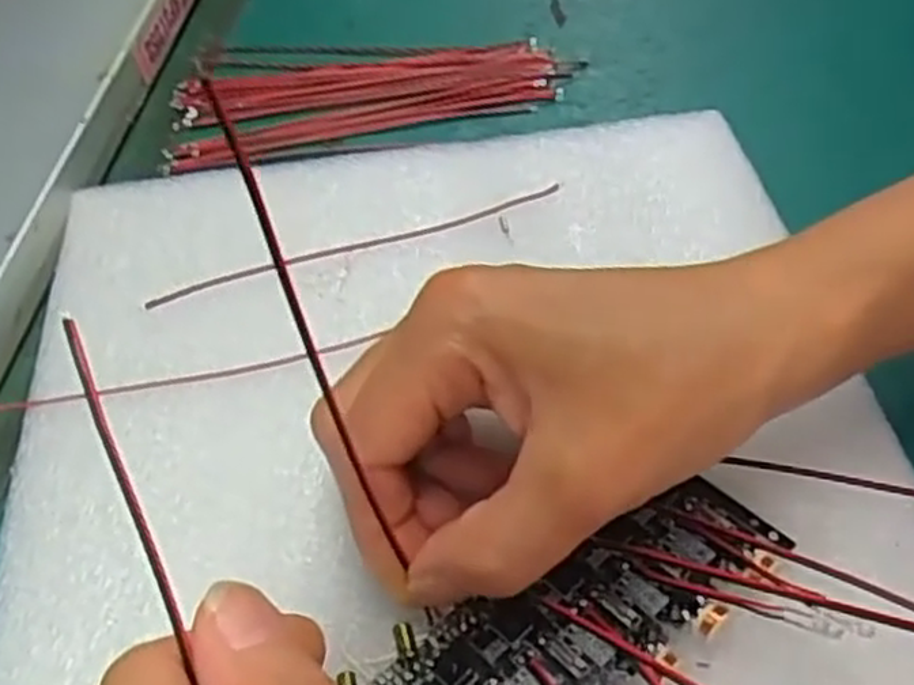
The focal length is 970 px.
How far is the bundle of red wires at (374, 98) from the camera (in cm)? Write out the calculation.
Edges: (172, 145), (587, 66)
Real span ~ 16.1 cm
Span in pixels = sqrt((587 - 172)**2 + (145 - 66)**2) = 422 px
Depth = focal length * real span / span in pixels = 970 * 16.1 / 422 = 37.0 cm
